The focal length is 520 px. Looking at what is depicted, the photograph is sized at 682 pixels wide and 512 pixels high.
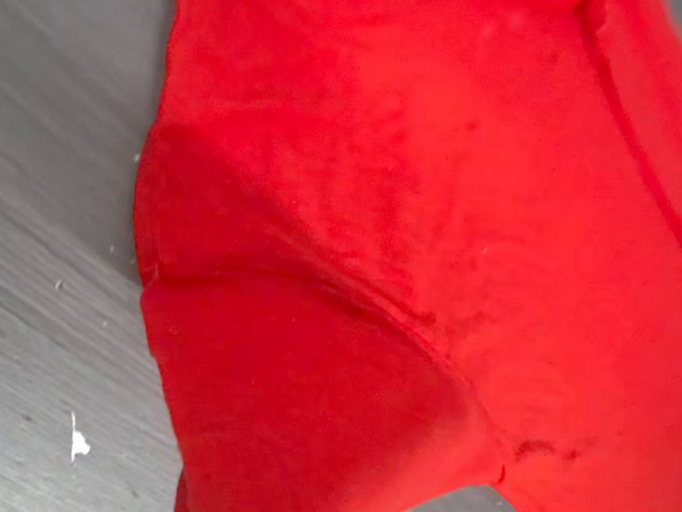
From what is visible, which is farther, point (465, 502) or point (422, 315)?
point (465, 502)

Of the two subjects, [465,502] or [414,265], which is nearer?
[414,265]

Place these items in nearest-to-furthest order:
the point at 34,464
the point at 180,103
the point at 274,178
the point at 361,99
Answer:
the point at 34,464
the point at 180,103
the point at 274,178
the point at 361,99

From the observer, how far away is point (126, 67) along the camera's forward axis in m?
0.23

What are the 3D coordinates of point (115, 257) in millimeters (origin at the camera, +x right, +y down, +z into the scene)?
(-105, 0, 226)

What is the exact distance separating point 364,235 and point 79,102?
0.17m

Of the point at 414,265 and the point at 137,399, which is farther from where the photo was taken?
the point at 414,265

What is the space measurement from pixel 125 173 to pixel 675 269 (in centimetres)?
42.5

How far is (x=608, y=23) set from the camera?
41.5 cm

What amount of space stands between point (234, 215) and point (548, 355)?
0.25m

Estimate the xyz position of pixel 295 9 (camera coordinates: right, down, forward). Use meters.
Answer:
(-0.027, -0.120, 0.286)

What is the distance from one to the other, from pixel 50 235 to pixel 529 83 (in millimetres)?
314

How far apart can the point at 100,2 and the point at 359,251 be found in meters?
0.18

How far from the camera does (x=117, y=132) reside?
22.9 cm

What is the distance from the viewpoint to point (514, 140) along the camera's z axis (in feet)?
1.25

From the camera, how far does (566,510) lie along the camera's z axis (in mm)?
408

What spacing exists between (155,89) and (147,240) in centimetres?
6.8

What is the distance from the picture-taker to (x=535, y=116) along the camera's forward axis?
39.0 cm

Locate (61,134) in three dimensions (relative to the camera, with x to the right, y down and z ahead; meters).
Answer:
(-0.124, -0.051, 0.213)

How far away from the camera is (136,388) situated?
0.23m

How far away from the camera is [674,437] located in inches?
18.59

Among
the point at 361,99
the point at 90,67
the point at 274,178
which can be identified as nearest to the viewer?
the point at 90,67

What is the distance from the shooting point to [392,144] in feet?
1.07
